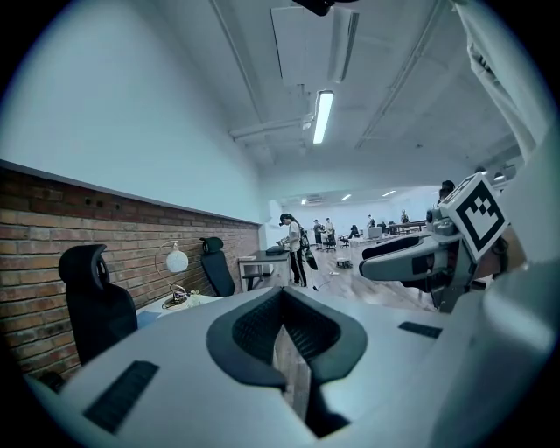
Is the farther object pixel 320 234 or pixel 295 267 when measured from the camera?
pixel 320 234

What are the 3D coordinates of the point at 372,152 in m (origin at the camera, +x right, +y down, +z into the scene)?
(2.642, -2.106, 3.138)

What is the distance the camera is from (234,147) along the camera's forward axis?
76.56 inches

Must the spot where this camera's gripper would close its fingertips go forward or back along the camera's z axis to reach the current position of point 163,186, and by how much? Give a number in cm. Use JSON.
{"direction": "forward", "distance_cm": 61.8}

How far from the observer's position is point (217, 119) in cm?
140.2

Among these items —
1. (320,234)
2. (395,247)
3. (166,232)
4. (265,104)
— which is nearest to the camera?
(395,247)

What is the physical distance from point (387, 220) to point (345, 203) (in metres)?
2.138

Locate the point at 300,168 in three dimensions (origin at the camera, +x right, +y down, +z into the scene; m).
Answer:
(0.524, -1.529, 3.399)

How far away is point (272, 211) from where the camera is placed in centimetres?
381.5

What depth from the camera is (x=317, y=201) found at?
526.6 centimetres

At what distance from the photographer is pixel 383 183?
3129 mm

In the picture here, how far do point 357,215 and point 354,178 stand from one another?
2.540 m

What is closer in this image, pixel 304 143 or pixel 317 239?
pixel 304 143

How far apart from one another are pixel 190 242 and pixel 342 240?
5.473m

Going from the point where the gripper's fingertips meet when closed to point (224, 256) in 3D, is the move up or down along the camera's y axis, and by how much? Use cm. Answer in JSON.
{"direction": "down", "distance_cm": 31.6}

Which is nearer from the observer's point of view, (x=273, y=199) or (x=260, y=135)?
(x=260, y=135)

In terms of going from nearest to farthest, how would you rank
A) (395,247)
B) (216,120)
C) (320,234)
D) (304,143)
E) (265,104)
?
(395,247), (216,120), (265,104), (304,143), (320,234)

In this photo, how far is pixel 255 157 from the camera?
9.943ft

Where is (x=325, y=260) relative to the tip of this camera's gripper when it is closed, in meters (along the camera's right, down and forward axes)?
(1.496, 1.153, 4.244)

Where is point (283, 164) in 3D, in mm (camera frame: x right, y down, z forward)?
(54, -1646, 3445)

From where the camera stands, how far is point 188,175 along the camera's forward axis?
38.70 inches

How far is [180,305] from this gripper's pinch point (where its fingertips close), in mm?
893

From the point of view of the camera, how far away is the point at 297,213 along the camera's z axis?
554.0 centimetres

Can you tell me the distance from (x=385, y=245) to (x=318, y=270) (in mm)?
3571

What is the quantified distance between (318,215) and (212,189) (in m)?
4.726

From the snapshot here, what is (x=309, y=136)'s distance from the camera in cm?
239.1

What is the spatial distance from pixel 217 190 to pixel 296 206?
4.343 metres
